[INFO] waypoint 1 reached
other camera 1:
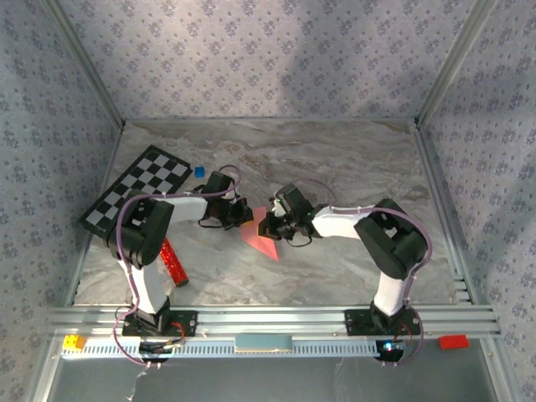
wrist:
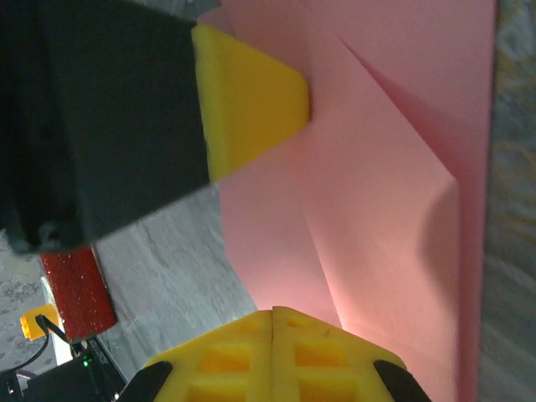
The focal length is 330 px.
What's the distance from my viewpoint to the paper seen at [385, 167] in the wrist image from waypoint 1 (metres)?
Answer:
0.087 metres
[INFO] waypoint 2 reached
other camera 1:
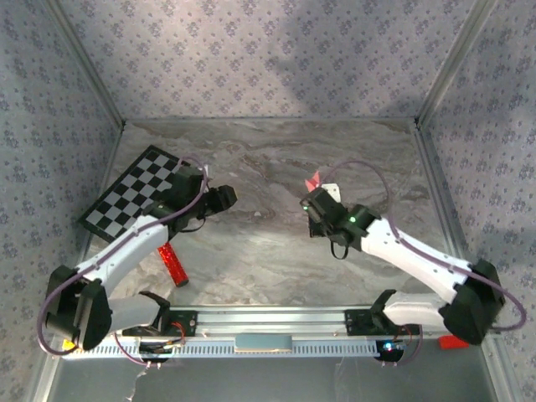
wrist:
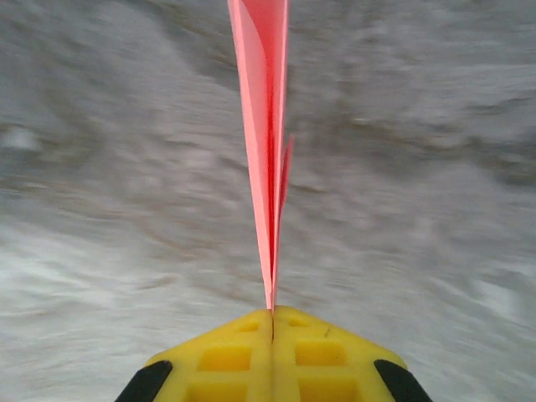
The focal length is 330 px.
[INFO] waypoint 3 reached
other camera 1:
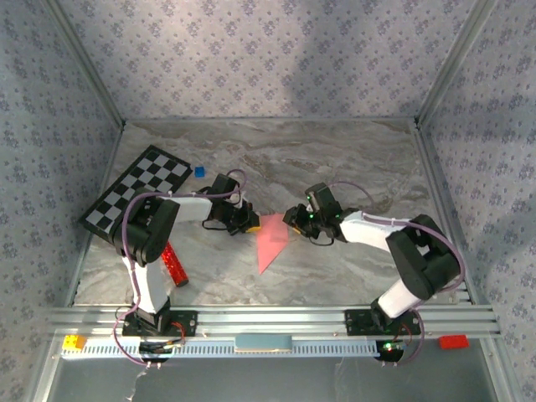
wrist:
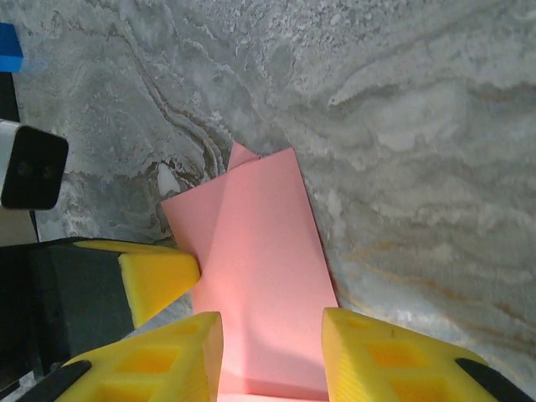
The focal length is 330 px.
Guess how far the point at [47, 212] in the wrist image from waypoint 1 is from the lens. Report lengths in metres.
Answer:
0.072 metres
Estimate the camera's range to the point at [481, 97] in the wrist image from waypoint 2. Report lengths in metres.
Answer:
0.253 metres
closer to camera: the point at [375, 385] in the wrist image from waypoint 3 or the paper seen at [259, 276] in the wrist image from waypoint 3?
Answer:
the point at [375, 385] in the wrist image from waypoint 3
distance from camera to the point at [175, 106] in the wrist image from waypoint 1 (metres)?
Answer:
0.072 metres
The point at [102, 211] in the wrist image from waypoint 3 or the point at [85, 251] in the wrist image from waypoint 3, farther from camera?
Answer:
the point at [102, 211] in the wrist image from waypoint 3
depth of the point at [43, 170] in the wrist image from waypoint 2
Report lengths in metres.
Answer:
0.236 metres
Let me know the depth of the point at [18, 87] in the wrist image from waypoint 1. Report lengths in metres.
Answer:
0.063 metres
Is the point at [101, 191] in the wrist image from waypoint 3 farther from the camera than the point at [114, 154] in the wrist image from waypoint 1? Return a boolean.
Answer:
true
